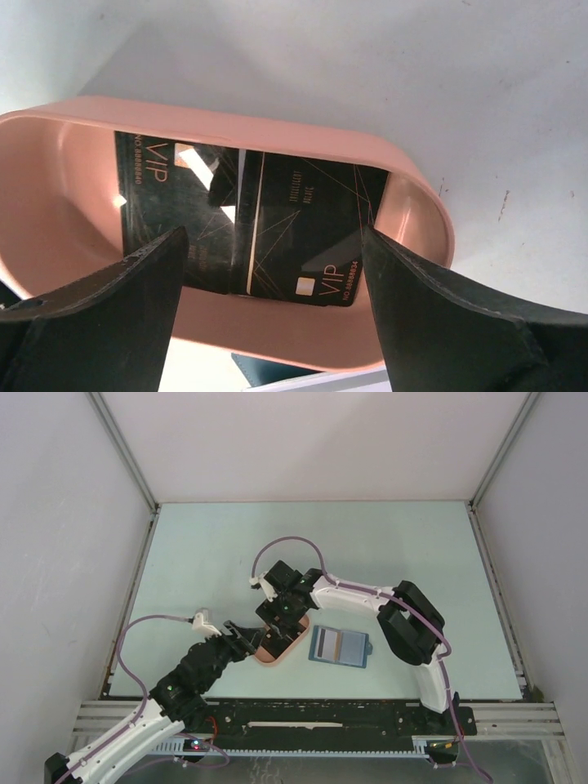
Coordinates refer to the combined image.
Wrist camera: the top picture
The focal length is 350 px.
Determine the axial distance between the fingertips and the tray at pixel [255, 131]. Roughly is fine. I'd say 2 cm.
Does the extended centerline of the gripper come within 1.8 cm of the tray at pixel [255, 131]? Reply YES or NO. NO
